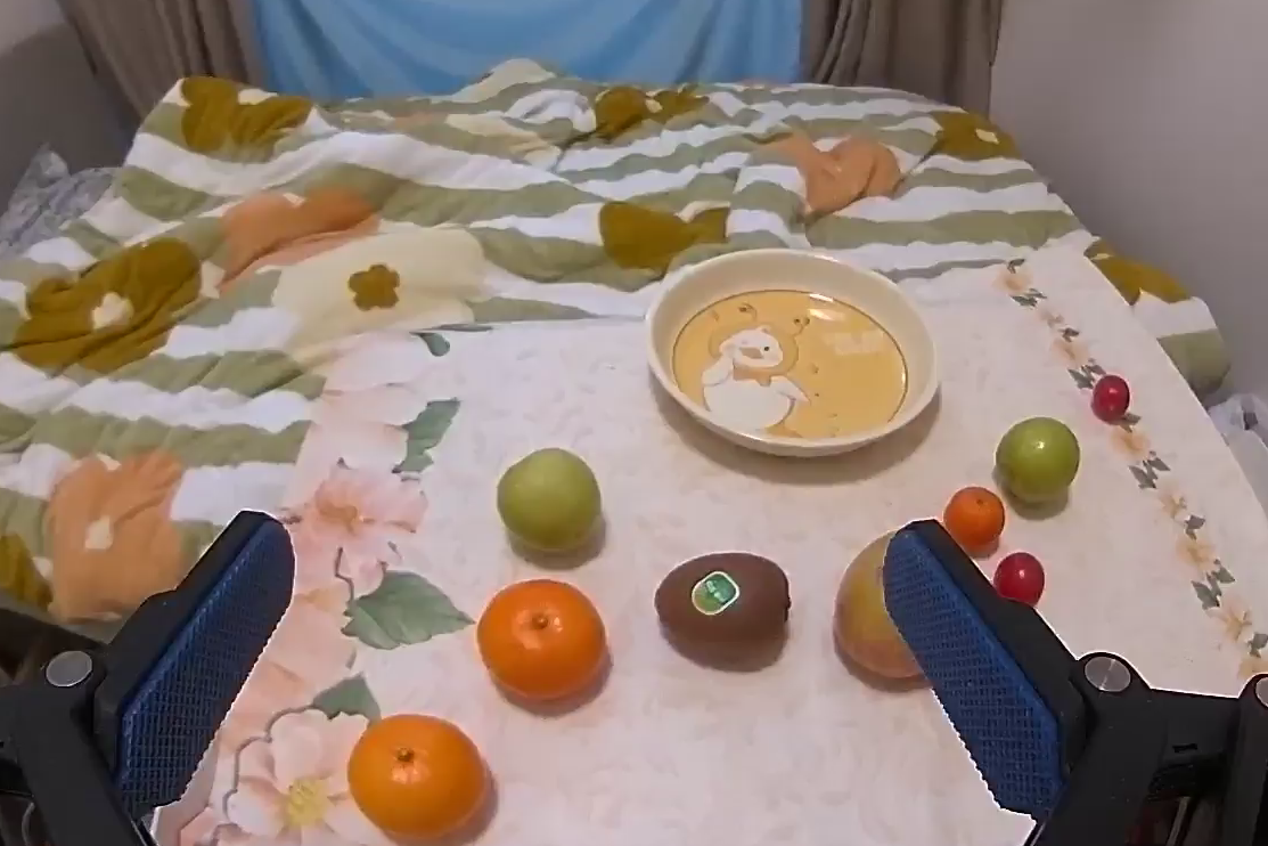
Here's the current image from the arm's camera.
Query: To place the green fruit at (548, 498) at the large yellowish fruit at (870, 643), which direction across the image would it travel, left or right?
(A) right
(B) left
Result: A
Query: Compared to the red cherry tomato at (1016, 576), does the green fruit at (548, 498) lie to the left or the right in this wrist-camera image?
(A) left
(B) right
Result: A
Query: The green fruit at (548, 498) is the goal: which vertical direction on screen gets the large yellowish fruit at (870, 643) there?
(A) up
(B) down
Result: A
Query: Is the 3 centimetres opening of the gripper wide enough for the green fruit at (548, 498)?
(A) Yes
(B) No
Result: B
